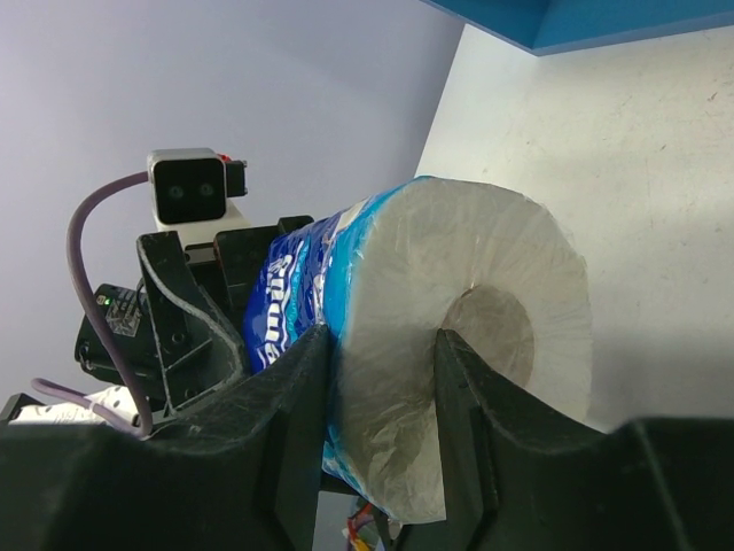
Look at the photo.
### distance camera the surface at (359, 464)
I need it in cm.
Approximately 13.8cm

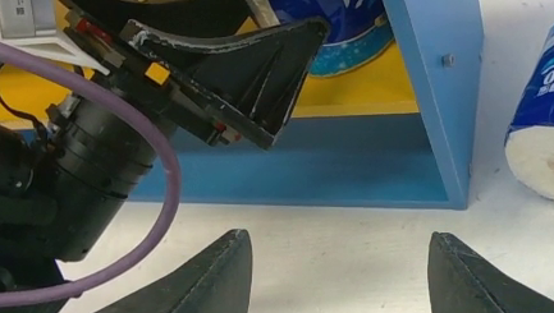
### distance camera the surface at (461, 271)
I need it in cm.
Approximately 10.5cm

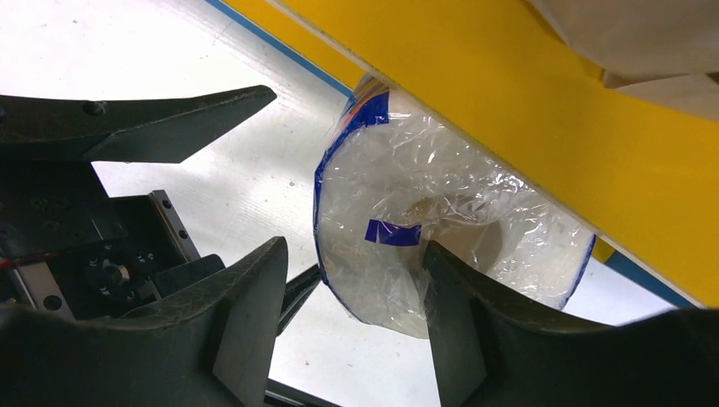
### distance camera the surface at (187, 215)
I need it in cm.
Approximately 37.7cm

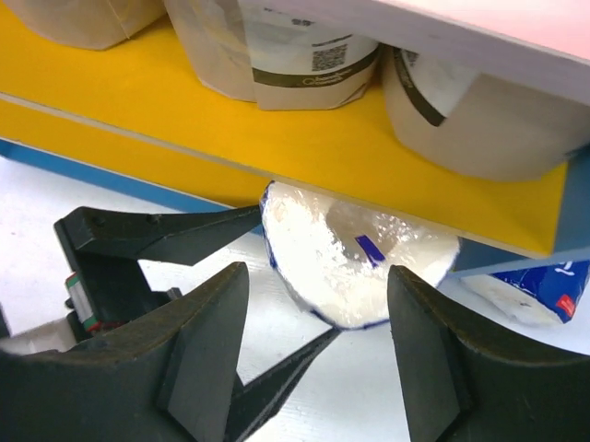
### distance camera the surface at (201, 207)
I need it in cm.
Approximately 47.0cm

